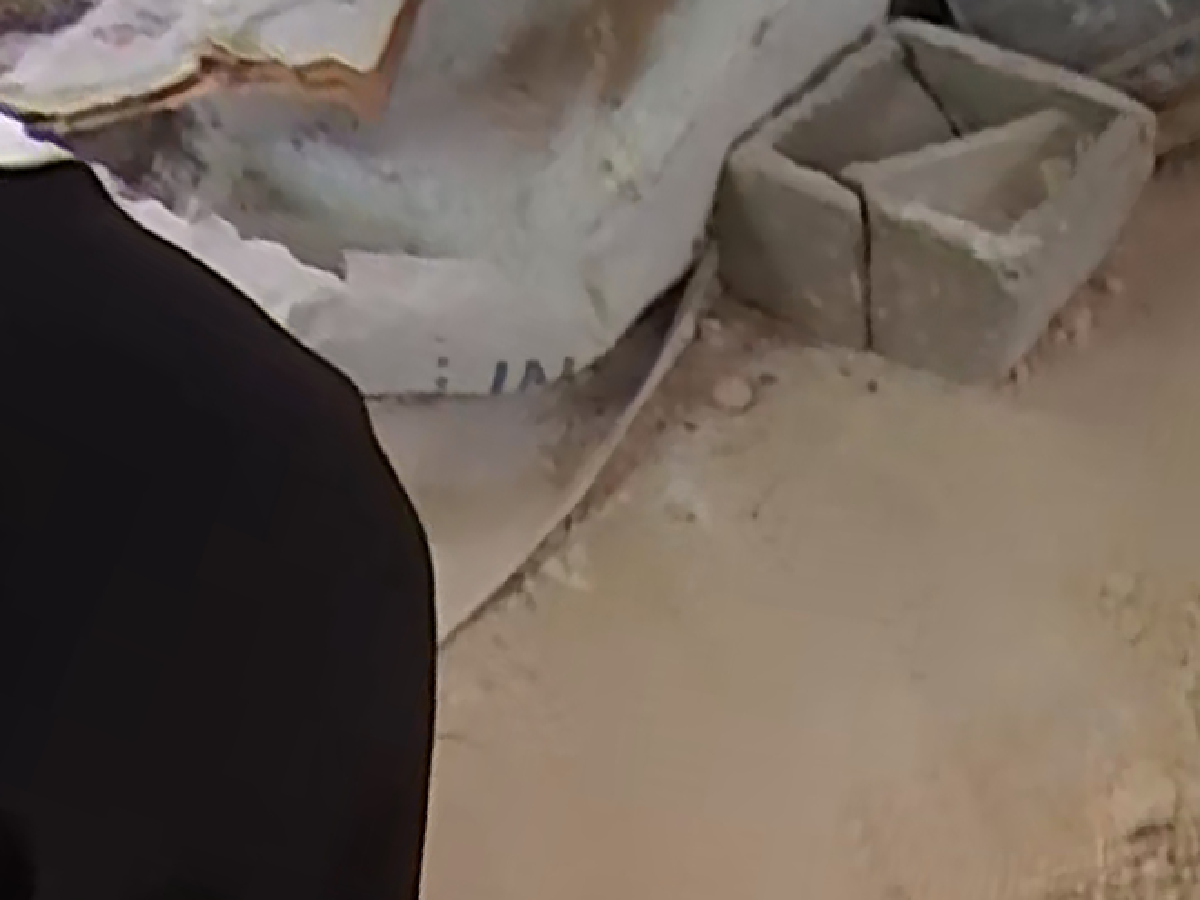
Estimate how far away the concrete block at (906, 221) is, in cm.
82.9
